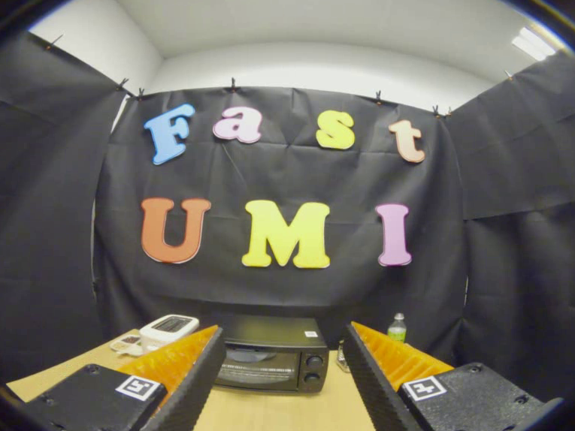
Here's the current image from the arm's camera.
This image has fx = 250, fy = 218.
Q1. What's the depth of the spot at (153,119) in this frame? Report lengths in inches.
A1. 43.3 in from the camera.

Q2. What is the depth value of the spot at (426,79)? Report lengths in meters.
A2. About 1.318 m.

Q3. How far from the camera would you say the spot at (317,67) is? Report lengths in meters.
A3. Roughly 1.291 m.

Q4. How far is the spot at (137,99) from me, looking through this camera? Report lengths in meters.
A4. Its depth is about 1.119 m.

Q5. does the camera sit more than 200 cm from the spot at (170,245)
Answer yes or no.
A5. No.

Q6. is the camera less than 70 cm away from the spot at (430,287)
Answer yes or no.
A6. No.

